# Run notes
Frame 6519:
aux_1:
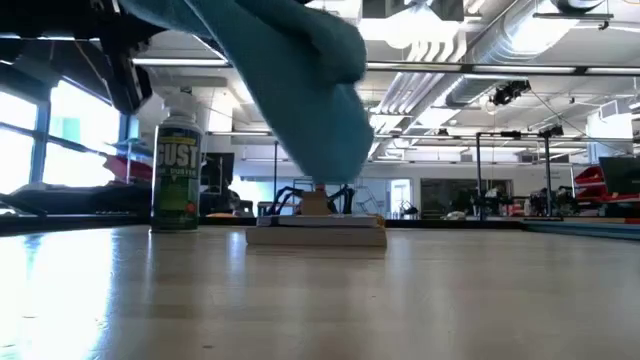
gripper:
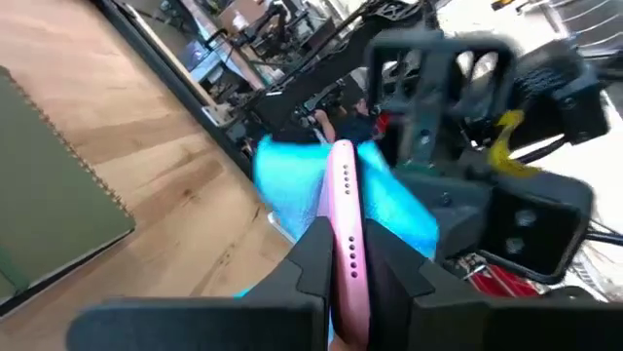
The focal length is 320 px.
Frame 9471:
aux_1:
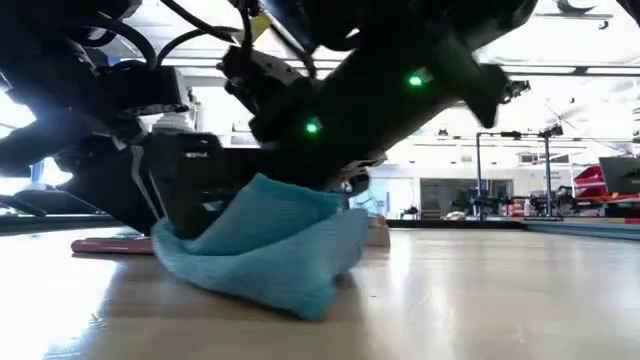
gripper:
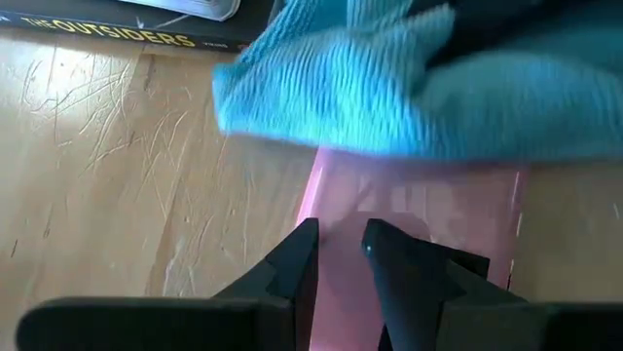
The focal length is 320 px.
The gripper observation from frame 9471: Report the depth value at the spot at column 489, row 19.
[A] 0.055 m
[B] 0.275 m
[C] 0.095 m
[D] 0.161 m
C
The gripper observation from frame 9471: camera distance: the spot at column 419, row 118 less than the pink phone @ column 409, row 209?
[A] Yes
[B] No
A
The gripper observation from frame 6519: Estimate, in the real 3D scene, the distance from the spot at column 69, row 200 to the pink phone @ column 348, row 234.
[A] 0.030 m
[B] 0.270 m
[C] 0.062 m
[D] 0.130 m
B
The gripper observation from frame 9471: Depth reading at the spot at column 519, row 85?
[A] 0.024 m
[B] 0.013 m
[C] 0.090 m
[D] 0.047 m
C
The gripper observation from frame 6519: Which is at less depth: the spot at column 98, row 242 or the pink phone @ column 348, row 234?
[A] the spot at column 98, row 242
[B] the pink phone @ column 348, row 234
B
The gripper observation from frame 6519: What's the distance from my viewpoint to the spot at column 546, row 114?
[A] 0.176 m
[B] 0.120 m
A
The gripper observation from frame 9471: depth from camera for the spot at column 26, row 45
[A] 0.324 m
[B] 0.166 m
B
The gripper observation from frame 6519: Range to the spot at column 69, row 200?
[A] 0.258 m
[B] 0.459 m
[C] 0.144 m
A
